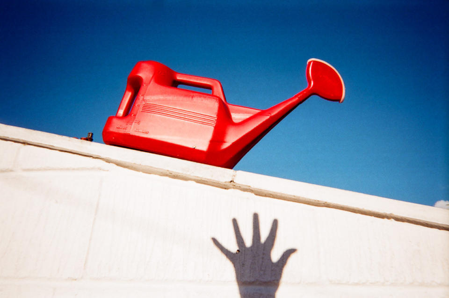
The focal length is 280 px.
the watering can handle at (x=201, y=83) camera range	30.0 inches.
distance camera to the red watering can at (x=202, y=115)	25.1 inches.
farther of the spot at (x=278, y=253) and the watering can spout at (x=275, y=113)	The watering can spout at (x=275, y=113).
lens-to-spot at (x=36, y=222) distance	20.0 inches.
